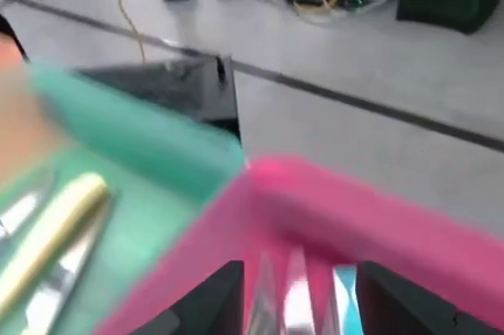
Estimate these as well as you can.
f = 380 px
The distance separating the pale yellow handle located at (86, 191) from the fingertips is 19.9cm.
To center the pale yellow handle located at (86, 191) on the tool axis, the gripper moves 13.3cm left and 2.0cm down.
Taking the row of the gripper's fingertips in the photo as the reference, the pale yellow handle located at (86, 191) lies above it.
